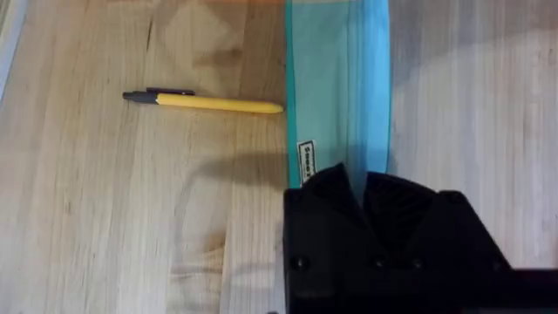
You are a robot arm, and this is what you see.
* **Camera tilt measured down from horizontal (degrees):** 83
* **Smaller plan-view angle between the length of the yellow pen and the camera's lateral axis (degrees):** 5
